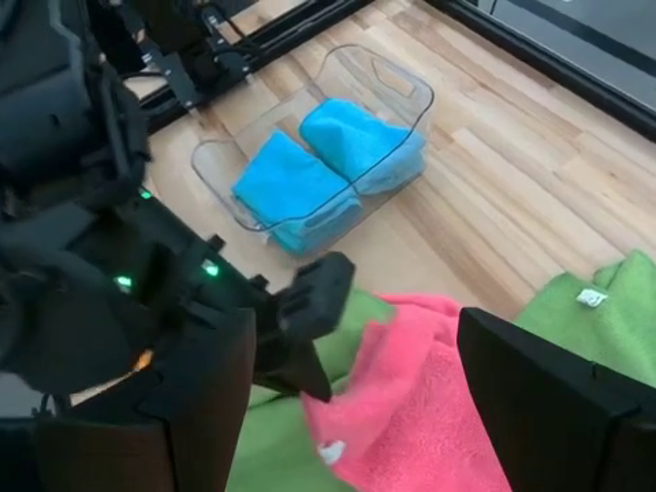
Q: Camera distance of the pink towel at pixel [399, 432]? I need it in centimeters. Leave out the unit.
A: 38.5
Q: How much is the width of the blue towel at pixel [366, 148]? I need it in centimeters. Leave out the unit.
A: 8.4
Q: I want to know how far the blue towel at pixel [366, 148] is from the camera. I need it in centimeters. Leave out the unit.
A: 52.0
